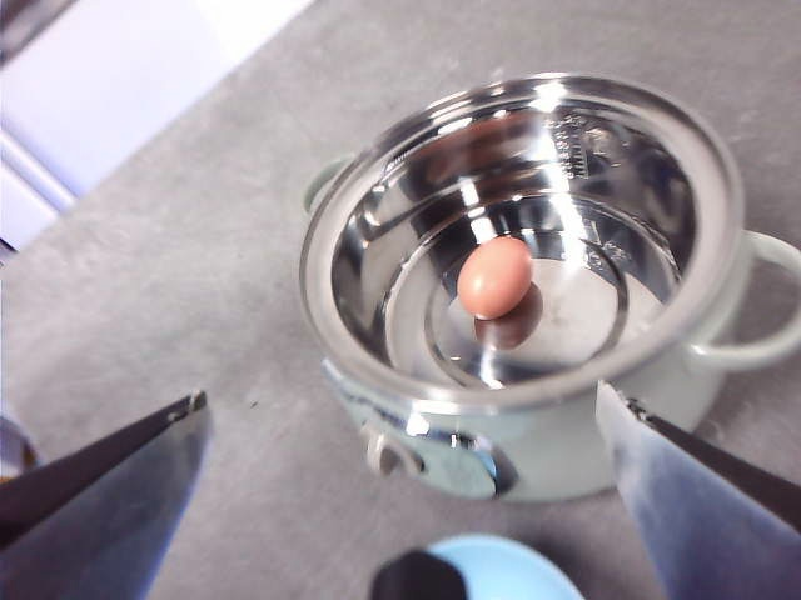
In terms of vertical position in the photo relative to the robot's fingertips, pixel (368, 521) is further down.
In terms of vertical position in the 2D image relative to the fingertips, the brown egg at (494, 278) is further up.
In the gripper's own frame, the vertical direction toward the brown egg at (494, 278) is down.
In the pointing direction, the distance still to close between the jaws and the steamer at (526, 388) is 0.098 m.
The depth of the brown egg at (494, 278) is 0.346 m.
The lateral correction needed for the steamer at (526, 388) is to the right.
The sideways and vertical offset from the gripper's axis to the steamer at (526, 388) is 0.050 m to the right and 0.052 m down.
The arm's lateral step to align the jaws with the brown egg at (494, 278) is 0.053 m to the right.
